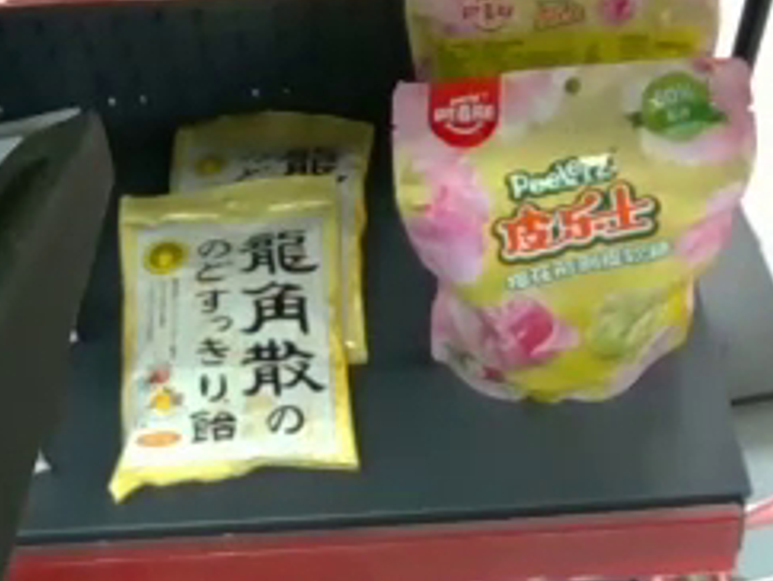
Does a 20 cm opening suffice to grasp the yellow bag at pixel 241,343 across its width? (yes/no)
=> yes
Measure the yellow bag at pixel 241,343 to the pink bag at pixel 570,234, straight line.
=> about 19.9 cm
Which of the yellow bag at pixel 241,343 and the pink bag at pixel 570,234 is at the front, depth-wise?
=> the pink bag
